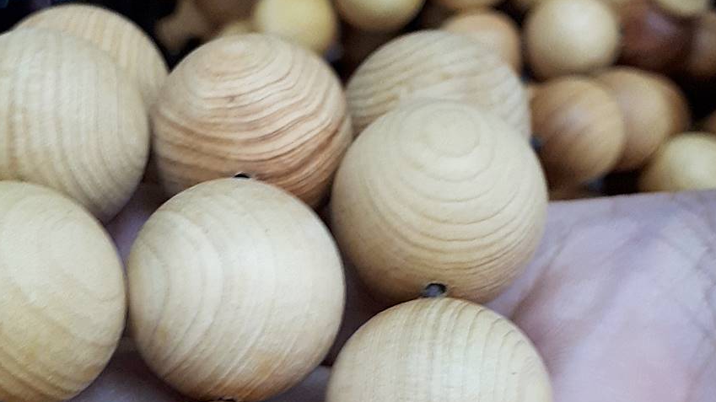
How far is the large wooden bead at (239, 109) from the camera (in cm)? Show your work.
Endpoints: (151, 121), (351, 121)
Physical span ≈ 2.0 cm
Span in the image = 351 − 151 = 200 px
Focal length ≈ 1310 px
Depth = focal length × physical span ÷ span in the image = 1310 × 2.0 ÷ 200 = 13.1 cm
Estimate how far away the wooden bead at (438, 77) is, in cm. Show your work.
Endpoints: (345, 89), (527, 97)
Physical span ≈ 2.0 cm
Span in the image = √((527 − 345)² + (97 − 89)²) = 182 px
Depth = focal length × physical span ÷ span in the image = 1310 × 2.0 ÷ 182 = 14.4 cm
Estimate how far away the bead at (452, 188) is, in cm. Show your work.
Endpoints: (330, 200), (547, 200)
Physical span ≈ 2.0 cm
Span in the image = 547 − 330 = 217 px
Depth = focal length × physical span ÷ span in the image = 1310 × 2.0 ÷ 217 = 12.1 cm
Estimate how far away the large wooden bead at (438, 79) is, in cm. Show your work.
Endpoints: (346, 86), (526, 94)
Physical span ≈ 2.0 cm
Span in the image = √((526 − 346)² + (94 − 86)²) = 180 px
Depth = focal length × physical span ÷ span in the image = 1310 × 2.0 ÷ 180 = 14.6 cm
